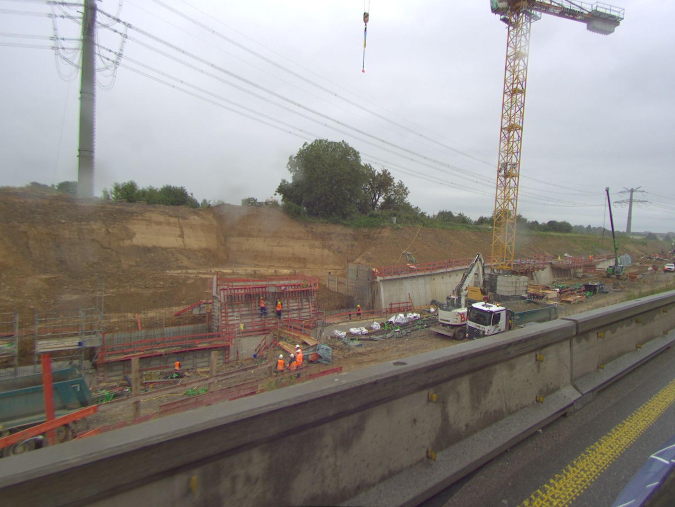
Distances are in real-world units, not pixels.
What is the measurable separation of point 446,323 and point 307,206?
45.5m

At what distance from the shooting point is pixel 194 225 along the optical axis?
61.7 m

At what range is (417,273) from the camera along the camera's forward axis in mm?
53325

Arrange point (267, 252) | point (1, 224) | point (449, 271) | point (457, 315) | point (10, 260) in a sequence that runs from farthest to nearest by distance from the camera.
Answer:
point (267, 252), point (449, 271), point (1, 224), point (10, 260), point (457, 315)

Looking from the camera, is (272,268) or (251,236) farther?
(251,236)

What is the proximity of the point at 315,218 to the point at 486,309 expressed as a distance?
140 ft

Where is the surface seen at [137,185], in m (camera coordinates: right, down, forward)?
(-34.12, -11.11, 70.73)

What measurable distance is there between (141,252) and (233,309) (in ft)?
76.0

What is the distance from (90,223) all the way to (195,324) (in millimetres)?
26419

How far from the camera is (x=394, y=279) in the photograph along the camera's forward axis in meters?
51.1

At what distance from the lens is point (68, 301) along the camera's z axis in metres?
40.0

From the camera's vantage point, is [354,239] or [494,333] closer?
[494,333]

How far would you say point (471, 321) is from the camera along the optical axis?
3297 cm

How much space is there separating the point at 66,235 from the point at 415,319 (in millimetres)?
42043

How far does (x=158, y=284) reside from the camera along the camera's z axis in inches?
1887

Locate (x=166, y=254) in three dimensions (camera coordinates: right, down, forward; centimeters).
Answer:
(-2267, 9, 5496)

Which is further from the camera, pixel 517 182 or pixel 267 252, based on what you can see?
pixel 267 252

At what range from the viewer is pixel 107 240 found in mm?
52138

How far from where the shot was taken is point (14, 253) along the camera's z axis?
43.4 meters

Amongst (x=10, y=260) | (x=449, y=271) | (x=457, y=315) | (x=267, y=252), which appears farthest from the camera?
(x=267, y=252)

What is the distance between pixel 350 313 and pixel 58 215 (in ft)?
126

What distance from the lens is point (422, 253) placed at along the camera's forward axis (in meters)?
62.7

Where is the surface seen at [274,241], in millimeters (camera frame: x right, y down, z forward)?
(-9909, -1757, 66263)
